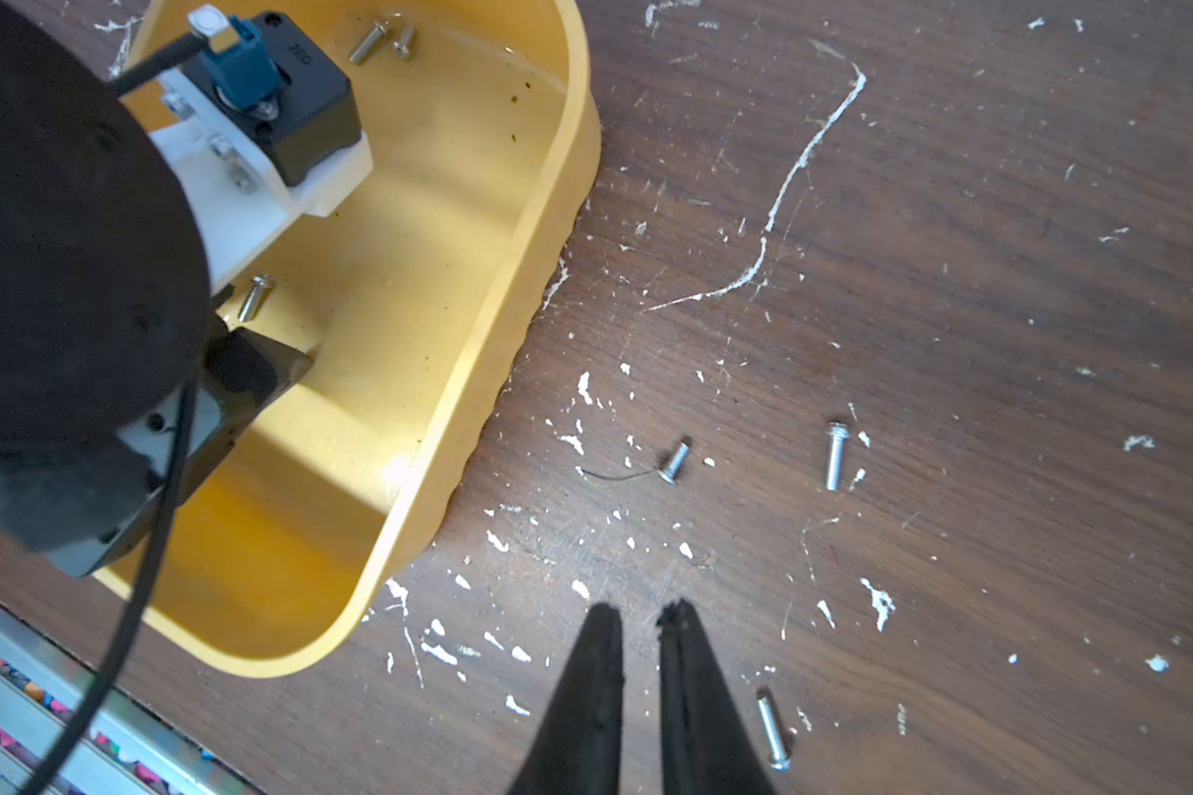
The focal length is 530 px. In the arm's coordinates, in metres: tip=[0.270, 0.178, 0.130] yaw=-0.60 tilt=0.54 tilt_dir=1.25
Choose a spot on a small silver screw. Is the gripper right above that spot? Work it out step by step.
Small silver screw: pixel (834, 428)
Going straight down, the gripper lands at: (685, 489)
Error right in the picture ~ 0.058 m
Error up in the picture ~ 0.025 m
Picture right, in the arm's axes = (cos(yaw), sin(yaw)) = (cos(-0.60), sin(-0.60)) = (0.825, -0.565)
Picture up, in the arm's axes = (-sin(yaw), cos(yaw)) = (0.565, 0.825)
Move = error right * picture right + error up * picture up = 0.058 * (0.825, -0.565) + 0.025 * (0.565, 0.825) = (0.062, -0.012) m
New position = tip + move = (0.270, 0.178) + (0.062, -0.012) = (0.332, 0.166) m
Distance to move = sqrt(0.062**2 + (-0.012)**2) = 0.063 m
Lined up (within 0.02 m)? 0.063 >= 0.02, so no
